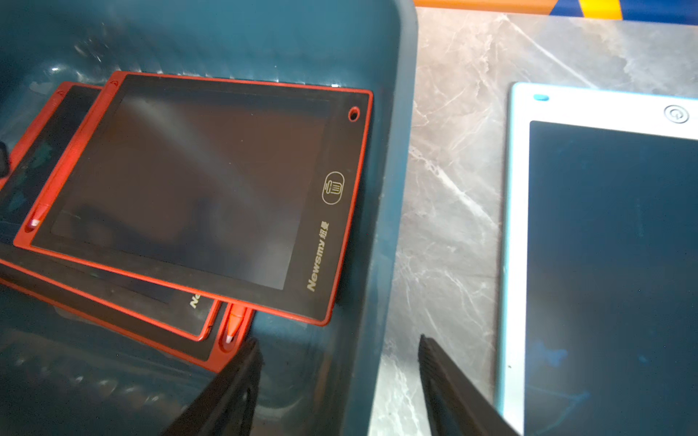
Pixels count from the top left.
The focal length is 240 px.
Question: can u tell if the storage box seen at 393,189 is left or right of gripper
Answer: Right, as far as I can tell.

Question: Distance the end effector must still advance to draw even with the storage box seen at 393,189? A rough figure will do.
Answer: Roughly 0.02 m.

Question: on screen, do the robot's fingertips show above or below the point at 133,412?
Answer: In the shot, the robot's fingertips are above the point at 133,412.

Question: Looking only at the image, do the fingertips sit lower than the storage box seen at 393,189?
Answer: Yes.

